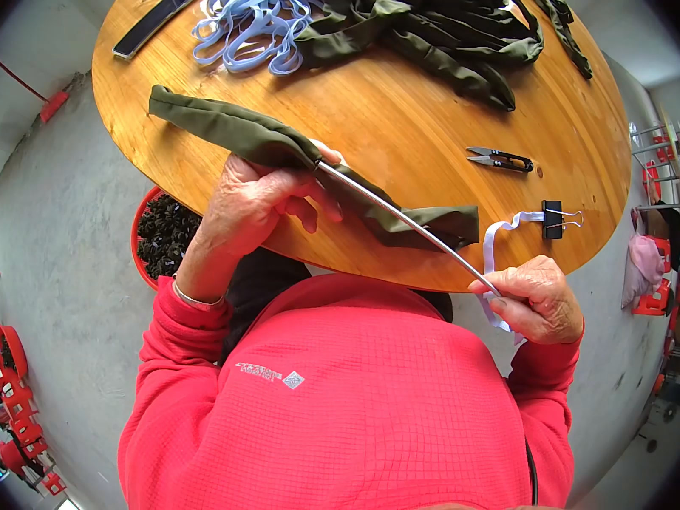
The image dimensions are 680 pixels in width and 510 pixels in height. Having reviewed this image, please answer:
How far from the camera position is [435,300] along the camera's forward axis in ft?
1.672

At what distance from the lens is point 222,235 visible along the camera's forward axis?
17.4cm

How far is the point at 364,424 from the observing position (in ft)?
0.476

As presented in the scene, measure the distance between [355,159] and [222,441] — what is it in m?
0.262

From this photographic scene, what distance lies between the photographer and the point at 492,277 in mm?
186

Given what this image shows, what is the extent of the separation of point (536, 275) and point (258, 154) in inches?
9.14

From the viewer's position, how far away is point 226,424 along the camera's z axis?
12.2 centimetres

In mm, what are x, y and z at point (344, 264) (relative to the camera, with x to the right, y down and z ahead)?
(4, 9, 253)

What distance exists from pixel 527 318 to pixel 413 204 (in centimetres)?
15.7

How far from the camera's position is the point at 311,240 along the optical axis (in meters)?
0.252

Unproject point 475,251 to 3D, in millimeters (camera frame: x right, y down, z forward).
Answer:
(151, -3, 265)

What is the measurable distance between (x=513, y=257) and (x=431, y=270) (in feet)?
0.391

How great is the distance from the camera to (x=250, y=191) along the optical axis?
0.547 ft

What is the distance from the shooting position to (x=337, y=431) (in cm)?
13.8

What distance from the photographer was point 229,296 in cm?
43.9

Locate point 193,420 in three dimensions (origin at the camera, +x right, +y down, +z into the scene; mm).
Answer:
(-96, 110, 127)

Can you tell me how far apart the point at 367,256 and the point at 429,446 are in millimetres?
179

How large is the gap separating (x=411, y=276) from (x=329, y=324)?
0.320ft
